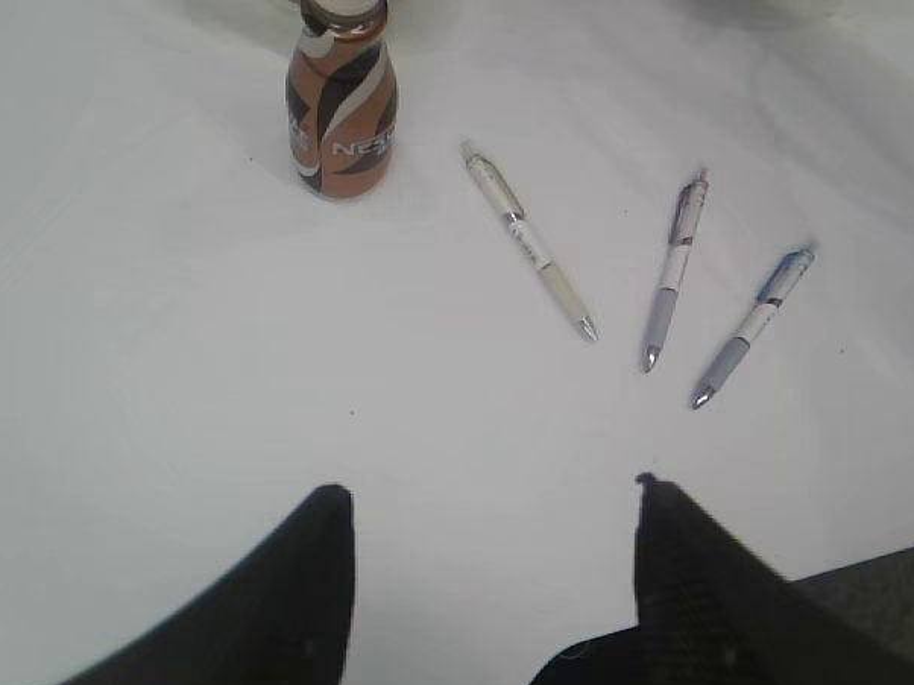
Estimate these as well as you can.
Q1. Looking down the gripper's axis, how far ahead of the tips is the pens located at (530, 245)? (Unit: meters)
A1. 0.346

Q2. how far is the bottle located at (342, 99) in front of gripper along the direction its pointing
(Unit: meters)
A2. 0.273

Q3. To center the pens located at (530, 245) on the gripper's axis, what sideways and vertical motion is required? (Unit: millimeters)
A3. right: 24, down: 37

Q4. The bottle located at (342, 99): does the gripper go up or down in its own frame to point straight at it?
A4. up

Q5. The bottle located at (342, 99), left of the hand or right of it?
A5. left

